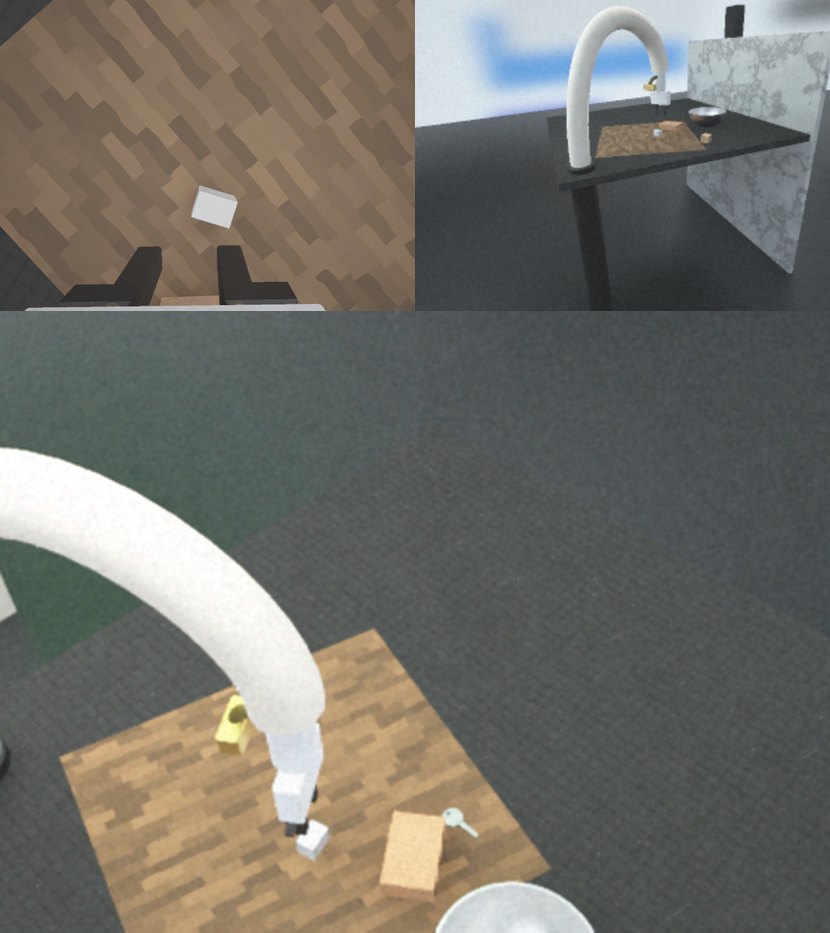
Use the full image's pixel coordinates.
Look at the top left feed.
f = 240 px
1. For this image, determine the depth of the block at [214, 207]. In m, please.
0.176
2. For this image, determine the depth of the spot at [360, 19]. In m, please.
0.191
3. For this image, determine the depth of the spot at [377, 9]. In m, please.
0.191
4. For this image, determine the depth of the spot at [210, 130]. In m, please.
0.195
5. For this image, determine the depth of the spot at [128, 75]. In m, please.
0.191
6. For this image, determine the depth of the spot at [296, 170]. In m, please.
0.198
